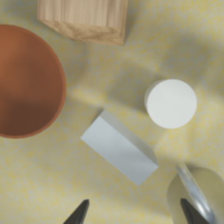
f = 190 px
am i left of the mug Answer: Yes
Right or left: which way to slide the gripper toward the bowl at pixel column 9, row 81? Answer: Should be left.
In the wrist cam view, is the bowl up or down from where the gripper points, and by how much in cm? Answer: Should be 9.5 centimeters up.
